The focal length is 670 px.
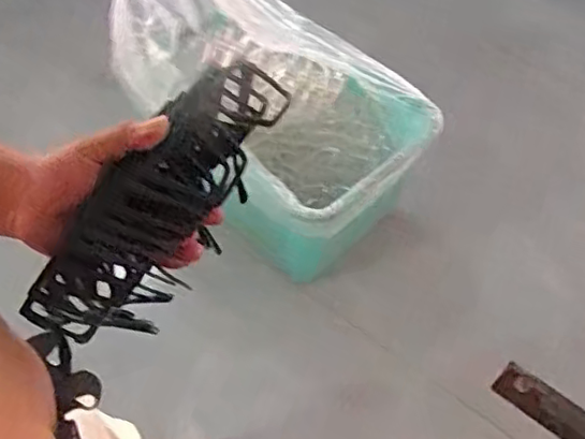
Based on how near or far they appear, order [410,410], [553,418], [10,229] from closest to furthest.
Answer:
[10,229] < [553,418] < [410,410]

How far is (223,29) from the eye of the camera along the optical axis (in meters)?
1.415

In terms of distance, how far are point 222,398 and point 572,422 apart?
2.915 feet

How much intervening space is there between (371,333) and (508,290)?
324 millimetres

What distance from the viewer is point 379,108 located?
147.7 centimetres

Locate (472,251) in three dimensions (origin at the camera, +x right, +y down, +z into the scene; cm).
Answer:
(41.8, 7.5, 154.3)

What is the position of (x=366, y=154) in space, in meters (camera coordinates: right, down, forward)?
(0.152, -0.134, 1.367)

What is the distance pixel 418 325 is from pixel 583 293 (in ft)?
1.182

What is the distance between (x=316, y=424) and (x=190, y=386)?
0.319 m

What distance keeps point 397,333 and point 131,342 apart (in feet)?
1.918

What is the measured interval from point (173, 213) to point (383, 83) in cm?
108.4

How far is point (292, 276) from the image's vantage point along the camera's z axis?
1.414 metres

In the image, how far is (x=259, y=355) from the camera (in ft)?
4.548

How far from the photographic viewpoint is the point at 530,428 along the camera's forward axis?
4.408ft

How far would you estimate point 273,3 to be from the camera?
1354 millimetres

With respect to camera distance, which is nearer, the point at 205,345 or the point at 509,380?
the point at 509,380

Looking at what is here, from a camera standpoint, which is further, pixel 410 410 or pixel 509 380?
pixel 410 410

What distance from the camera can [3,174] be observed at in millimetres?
457

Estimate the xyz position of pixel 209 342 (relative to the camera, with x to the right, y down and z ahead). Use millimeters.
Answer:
(-173, 258, 1394)

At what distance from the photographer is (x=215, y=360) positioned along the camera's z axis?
1381mm

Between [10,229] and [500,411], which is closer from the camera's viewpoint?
[10,229]

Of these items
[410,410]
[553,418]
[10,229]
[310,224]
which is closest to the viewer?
[10,229]

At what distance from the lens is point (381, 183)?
135.5 centimetres
